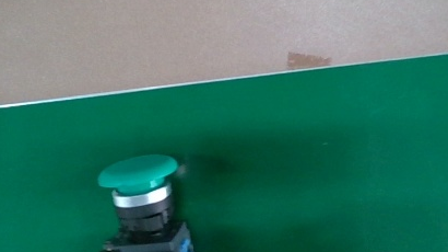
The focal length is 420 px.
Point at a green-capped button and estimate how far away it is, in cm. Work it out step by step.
Pixel: (140, 174)
Edges: (99, 183), (177, 167)
Size in pixels = sqrt((177 - 99)^2 + (183 - 167)^2) = 80 px
Actual size: about 3.9 cm
Depth = focal length * actual size / size in pixels = 420 * 3.9 / 80 = 20.5 cm
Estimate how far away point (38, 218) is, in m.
0.23
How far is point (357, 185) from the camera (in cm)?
22.5
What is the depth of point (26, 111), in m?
0.23
